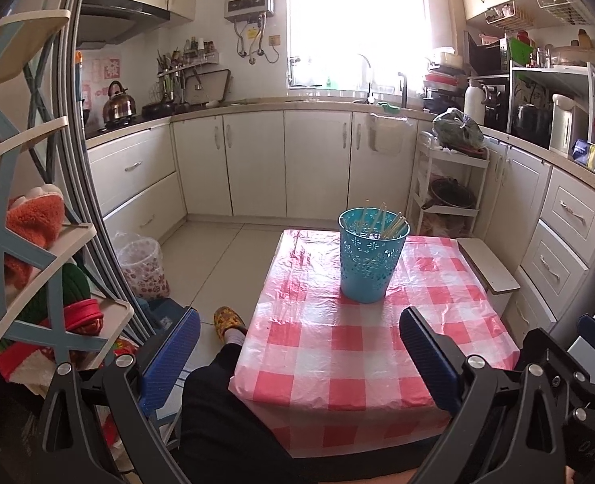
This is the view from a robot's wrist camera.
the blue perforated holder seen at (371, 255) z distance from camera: 1.3 ft
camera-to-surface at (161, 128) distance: 4.0 ft
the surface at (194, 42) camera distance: 4.4 ft
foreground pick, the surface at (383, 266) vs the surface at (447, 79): The surface at (383, 266)
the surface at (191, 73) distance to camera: 4.9 ft
